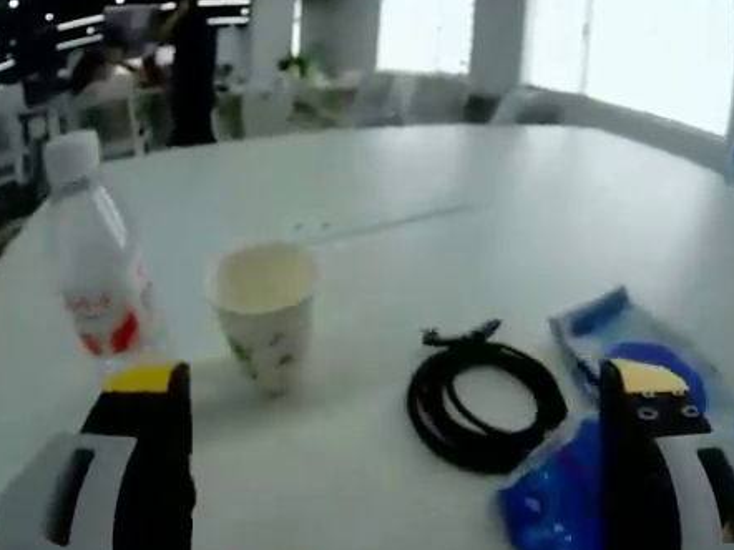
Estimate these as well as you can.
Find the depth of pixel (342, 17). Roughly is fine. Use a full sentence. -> The camera sees pixel (342, 17) at a depth of 14 ft.
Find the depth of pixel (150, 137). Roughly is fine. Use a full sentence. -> The camera sees pixel (150, 137) at a depth of 7 ft.
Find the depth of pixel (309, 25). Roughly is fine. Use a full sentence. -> The camera sees pixel (309, 25) at a depth of 16 ft.
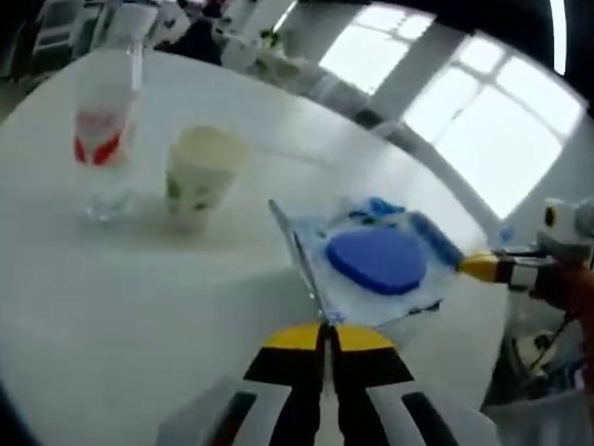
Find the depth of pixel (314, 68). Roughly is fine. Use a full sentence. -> The camera sees pixel (314, 68) at a depth of 7 ft.
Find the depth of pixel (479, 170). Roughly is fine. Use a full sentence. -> The camera sees pixel (479, 170) at a depth of 6 ft.
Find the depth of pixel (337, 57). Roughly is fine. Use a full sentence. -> The camera sees pixel (337, 57) at a depth of 11 ft.
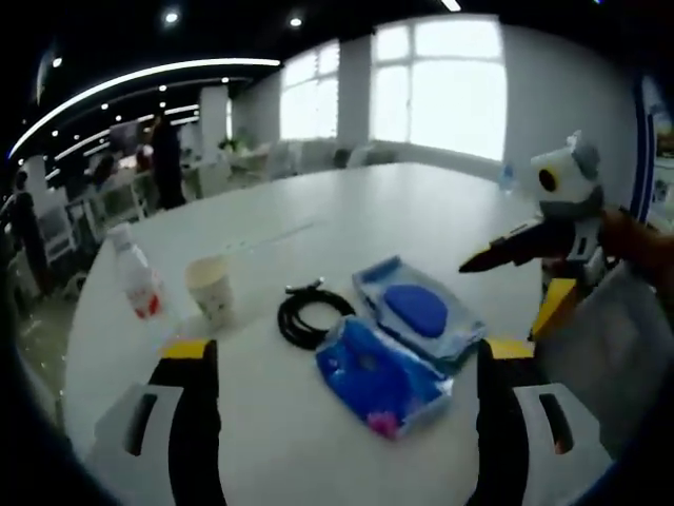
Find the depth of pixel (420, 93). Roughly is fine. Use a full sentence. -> The camera sees pixel (420, 93) at a depth of 7 ft.
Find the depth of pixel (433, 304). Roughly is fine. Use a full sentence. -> The camera sees pixel (433, 304) at a depth of 1 ft.
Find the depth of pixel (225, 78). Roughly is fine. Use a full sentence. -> The camera sees pixel (225, 78) at a depth of 11 ft.
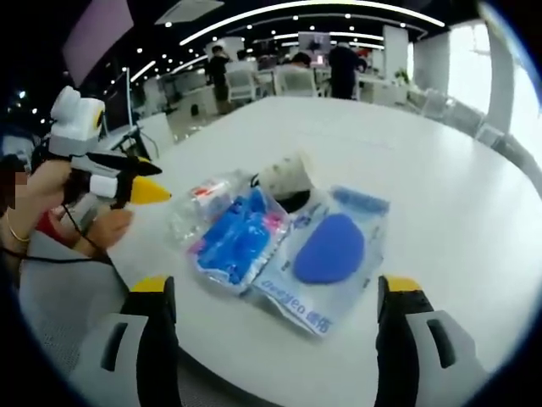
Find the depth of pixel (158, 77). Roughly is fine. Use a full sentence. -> The camera sees pixel (158, 77) at a depth of 10 ft.
